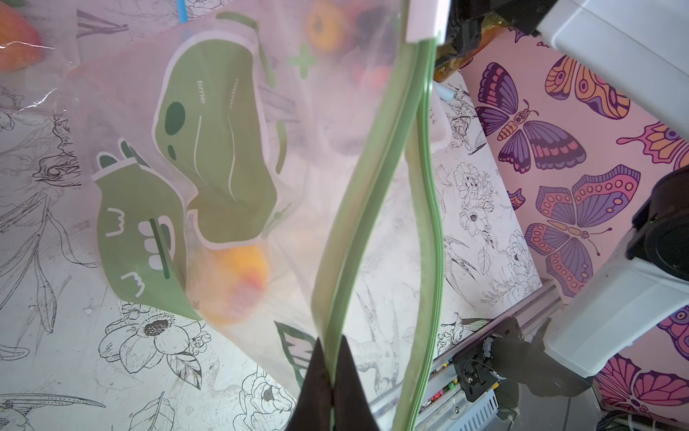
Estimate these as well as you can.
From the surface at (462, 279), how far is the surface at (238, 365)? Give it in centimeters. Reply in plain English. ~43.4cm
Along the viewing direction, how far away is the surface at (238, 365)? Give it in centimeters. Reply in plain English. It's 29.8cm away.
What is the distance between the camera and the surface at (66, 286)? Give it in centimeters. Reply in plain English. Somewhere near 25.3cm.
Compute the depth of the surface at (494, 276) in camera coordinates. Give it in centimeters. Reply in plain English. It's roughly 54.0cm from the lens.
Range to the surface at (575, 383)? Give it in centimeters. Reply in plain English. 32.9cm.
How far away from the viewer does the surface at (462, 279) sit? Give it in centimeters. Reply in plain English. Maybe 49.6cm.
